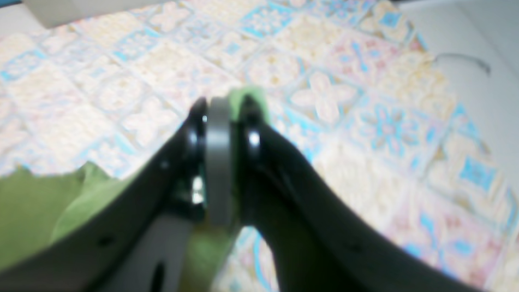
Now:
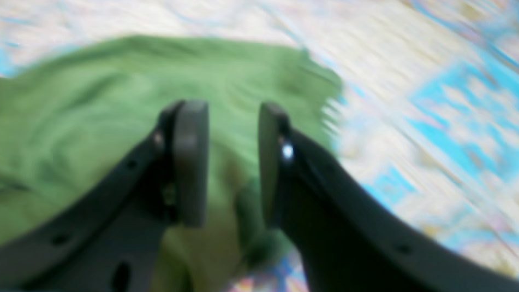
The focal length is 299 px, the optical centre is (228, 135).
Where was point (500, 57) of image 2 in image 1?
[291, 104]
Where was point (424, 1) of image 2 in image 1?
[252, 77]
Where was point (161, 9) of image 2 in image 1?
[91, 107]
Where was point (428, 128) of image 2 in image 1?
hidden
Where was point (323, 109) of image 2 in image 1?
hidden
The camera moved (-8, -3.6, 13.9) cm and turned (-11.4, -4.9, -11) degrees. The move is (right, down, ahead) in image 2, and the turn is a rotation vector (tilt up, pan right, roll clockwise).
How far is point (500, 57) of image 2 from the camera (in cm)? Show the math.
Same point in image 1: (291, 104)
Lens distortion: small
With the camera's turn undone = (291, 104) rotated by (11.4, 4.9, 11) degrees = (332, 57)
Disparity in x = 332 - 500 = -168 px
Pixels from centre = 332 - 228 = 104 px
Depth = (focal length · move right - pixels from centre · move ahead) / disparity = (299 · (-8) - 104 · 13.9) / (-168) = (-2392 - 1445.6) / (-168) = -3837.6 / (-168) = 22.8 cm
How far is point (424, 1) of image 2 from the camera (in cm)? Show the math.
Same point in image 1: (252, 77)
Lens distortion: small
With the camera's turn undone = (252, 77) rotated by (11.4, 4.9, 11) degrees = (298, 20)
Disparity in x = 298 - 424 = -126 px
Pixels from centre = 298 - 228 = 70 px
Depth = (focal length · move right - pixels from centre · move ahead) / disparity = (299 · (-8) - 70 · 13.9) / (-126) = (-2392 - 973) / (-126) = -3365 / (-126) = 26.7 cm
